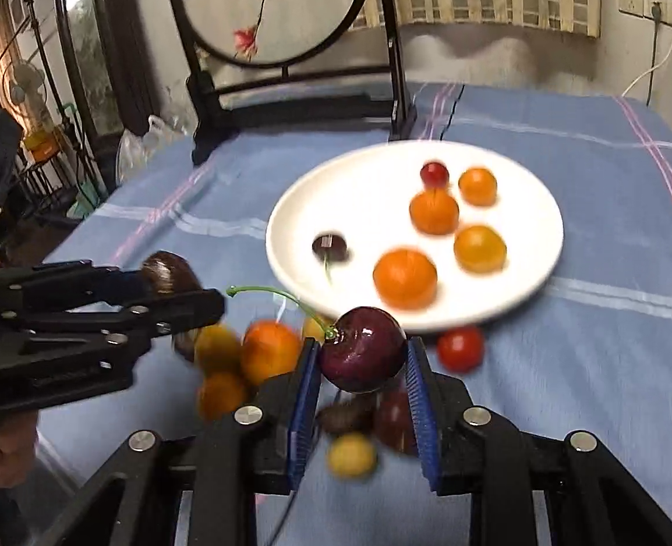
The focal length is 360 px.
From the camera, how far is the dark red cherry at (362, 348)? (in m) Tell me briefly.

About 0.110 meters.

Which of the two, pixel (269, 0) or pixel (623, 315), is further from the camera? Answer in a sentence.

The more distant is pixel (269, 0).

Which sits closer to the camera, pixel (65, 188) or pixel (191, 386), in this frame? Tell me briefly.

Going with pixel (191, 386).

